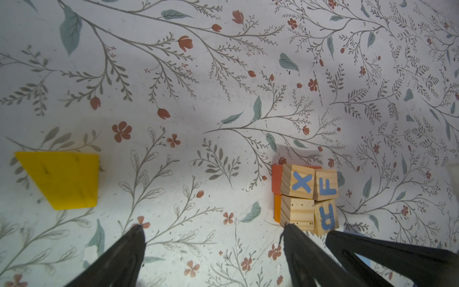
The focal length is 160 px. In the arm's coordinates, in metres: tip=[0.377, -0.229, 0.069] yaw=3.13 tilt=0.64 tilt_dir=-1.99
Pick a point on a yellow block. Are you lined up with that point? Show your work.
Yellow block: pixel (62, 180)
Going straight down, the gripper lands at: (194, 205)
Error right in the picture ≈ -0.095 m
Error up in the picture ≈ 0.028 m
Picture right, in the arm's axes = (cos(yaw), sin(yaw)) = (cos(3.13), sin(3.13)) = (-1.000, 0.012)
Picture up, in the arm's axes = (-sin(yaw), cos(yaw)) = (-0.012, -1.000)
Move = error right × picture right + error up × picture up = -0.095 × (-1.000, 0.012) + 0.028 × (-0.012, -1.000) = (0.095, -0.029) m
New position = tip + move = (0.377, -0.229) + (0.095, -0.029) = (0.472, -0.258) m
Length of the move = √(0.095² + (-0.029)²) = 0.099 m
Lined up (within 0.02 m)? 0.099 ≥ 0.02, so no
